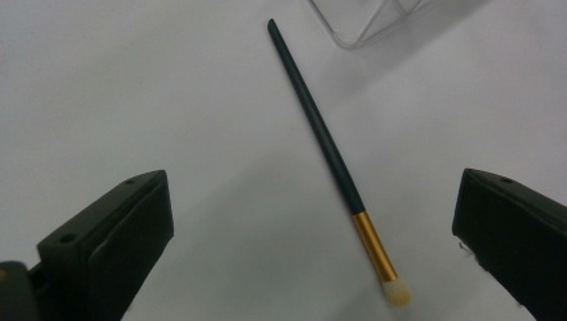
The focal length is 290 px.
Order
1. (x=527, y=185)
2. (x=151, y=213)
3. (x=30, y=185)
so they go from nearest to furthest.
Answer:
(x=151, y=213) < (x=30, y=185) < (x=527, y=185)

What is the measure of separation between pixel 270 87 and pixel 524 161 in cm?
14.7

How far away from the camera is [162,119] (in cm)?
14.4

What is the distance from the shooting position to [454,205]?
154 mm

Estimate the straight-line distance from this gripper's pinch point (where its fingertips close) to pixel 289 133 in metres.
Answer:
0.04

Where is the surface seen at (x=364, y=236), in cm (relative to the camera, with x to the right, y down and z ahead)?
(4.0, 3.7, 14.3)

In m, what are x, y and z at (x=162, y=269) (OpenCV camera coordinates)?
(-0.057, 0.051, 0.136)

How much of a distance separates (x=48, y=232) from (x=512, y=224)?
0.18 metres

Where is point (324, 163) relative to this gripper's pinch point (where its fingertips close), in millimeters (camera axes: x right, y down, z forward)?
(11, -6, 36)

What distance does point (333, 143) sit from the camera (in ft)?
0.49

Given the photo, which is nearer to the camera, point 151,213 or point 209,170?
point 151,213

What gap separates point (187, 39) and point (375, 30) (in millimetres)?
100

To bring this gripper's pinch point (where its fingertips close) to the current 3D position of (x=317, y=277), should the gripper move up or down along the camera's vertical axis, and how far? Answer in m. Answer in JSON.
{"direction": "down", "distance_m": 0.050}

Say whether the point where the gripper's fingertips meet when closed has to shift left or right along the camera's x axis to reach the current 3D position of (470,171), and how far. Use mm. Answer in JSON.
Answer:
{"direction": "right", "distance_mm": 46}

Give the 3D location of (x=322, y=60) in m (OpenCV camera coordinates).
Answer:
(0.021, -0.054, 0.156)

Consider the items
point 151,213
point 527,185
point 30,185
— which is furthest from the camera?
point 527,185

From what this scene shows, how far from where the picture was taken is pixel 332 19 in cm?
15.6

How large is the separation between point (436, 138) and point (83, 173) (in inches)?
7.12

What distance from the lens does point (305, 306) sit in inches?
5.54

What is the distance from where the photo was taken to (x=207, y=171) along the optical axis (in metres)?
0.14

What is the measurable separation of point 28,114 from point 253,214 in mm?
118

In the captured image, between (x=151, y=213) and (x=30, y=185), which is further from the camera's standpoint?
(x=30, y=185)

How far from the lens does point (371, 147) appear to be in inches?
6.02

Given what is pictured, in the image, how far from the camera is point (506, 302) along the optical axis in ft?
0.49

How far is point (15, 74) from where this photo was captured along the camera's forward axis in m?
0.14

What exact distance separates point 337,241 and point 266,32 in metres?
0.12
